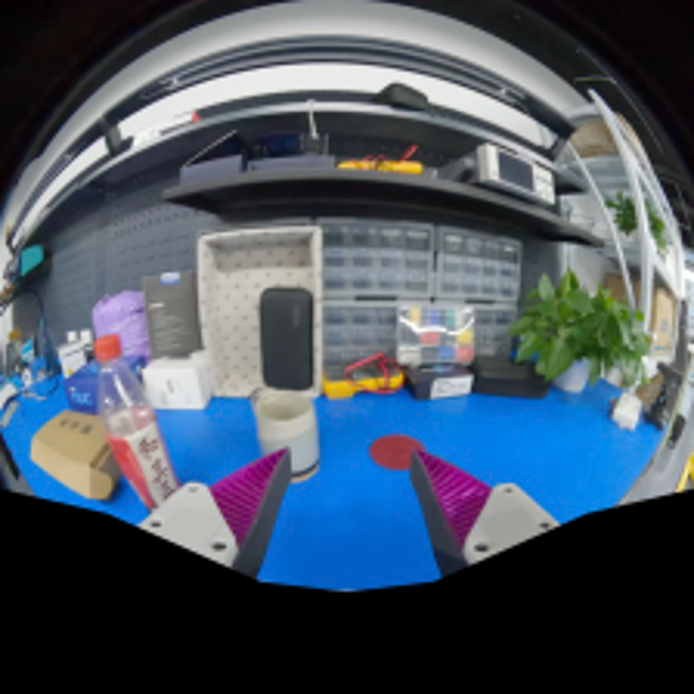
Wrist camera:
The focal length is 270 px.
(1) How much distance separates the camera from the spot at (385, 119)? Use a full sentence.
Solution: Looking through the camera, the spot at (385, 119) is about 0.463 m away.
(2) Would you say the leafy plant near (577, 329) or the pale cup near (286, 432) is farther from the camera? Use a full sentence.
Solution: Given the leafy plant near (577, 329) and the pale cup near (286, 432), the farther one from the lens is the leafy plant.
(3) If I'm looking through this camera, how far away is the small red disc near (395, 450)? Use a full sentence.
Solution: The camera depth at the small red disc near (395, 450) is 0.397 m.
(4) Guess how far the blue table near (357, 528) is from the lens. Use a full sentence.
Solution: Relative to the camera, the blue table near (357, 528) sits at a depth of 0.257 m.
